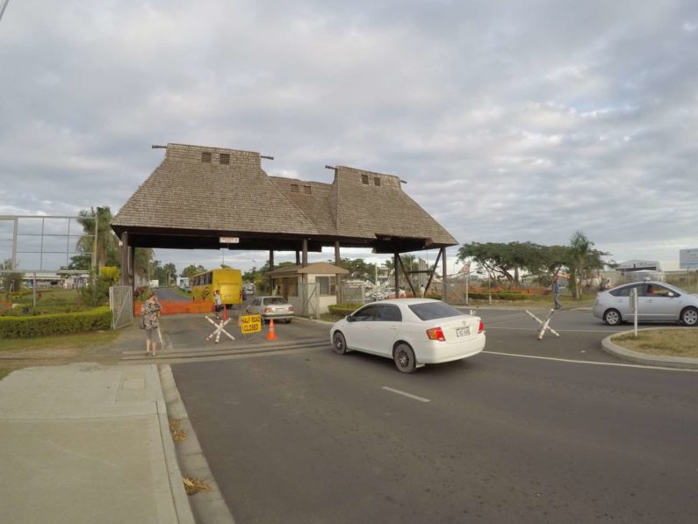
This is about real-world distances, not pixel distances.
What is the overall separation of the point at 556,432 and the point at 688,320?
39.5ft

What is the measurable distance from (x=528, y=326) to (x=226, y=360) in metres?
11.1

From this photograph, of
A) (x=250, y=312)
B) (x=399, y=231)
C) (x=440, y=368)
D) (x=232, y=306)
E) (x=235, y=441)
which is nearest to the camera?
(x=235, y=441)

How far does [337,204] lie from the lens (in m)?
27.0

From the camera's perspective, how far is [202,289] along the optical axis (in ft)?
124

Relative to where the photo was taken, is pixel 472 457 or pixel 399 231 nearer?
pixel 472 457

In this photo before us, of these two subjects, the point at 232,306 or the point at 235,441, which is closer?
the point at 235,441

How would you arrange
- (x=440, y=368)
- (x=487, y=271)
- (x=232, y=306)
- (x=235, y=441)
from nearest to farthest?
(x=235, y=441) < (x=440, y=368) < (x=232, y=306) < (x=487, y=271)

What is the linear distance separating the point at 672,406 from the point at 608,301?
10465mm

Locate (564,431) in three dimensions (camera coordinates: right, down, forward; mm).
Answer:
(2605, 2055, 5353)

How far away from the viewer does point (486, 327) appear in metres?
16.7

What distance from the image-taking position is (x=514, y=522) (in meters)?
3.46

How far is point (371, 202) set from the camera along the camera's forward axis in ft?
94.9

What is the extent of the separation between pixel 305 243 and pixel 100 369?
1570 centimetres

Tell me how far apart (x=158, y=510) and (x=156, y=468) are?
906 mm

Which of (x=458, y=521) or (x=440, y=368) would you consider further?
(x=440, y=368)

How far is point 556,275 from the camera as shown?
21.9 metres

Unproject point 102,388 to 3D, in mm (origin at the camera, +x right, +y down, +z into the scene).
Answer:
(-4439, 2273, 7791)

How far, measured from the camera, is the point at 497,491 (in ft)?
13.0

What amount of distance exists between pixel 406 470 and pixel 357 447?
33.4 inches

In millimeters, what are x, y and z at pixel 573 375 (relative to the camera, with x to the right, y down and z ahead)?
(4171, 2105, 8209)

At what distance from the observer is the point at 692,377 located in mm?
7674

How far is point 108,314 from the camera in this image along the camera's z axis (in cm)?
1705
